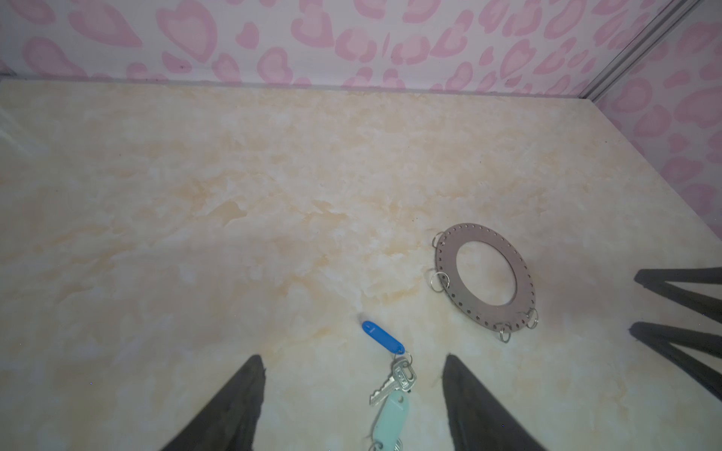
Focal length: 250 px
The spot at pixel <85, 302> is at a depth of 23.2 centimetres.
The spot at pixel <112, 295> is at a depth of 23.8 centimetres.
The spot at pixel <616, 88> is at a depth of 62.7 centimetres.
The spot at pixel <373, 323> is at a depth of 27.2 centimetres.
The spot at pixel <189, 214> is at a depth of 29.1 centimetres.
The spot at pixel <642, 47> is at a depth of 56.4 centimetres.
